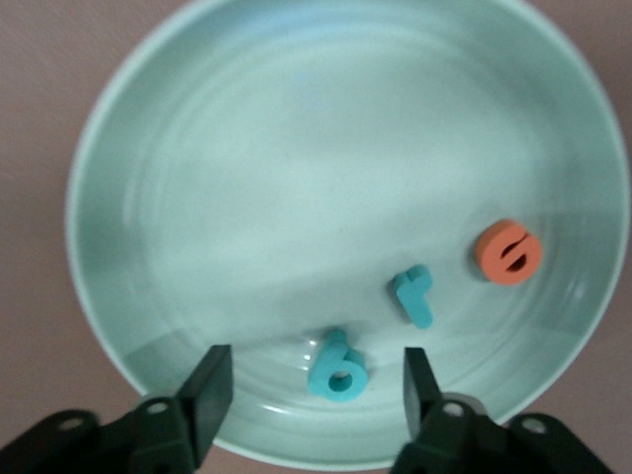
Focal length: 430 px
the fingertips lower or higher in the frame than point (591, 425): higher
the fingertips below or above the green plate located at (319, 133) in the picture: below
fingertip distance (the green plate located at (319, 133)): 0.089 metres
